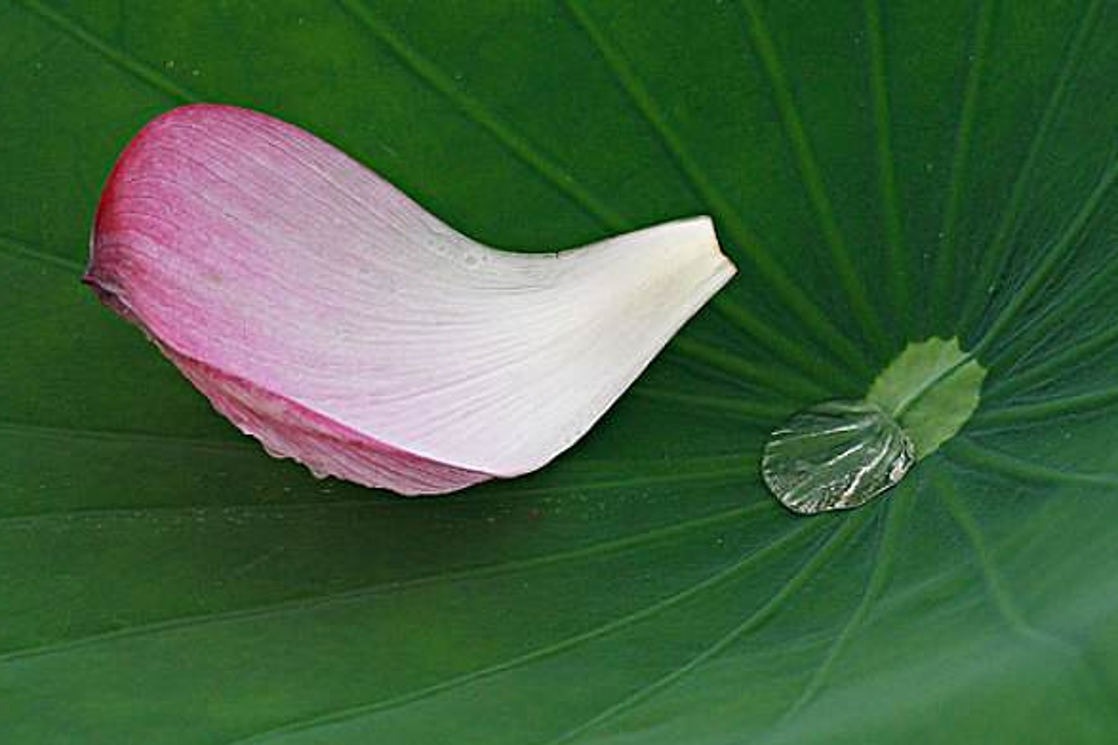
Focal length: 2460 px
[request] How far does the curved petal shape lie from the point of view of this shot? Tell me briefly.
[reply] The curved petal shape sits about 0.378 m away.
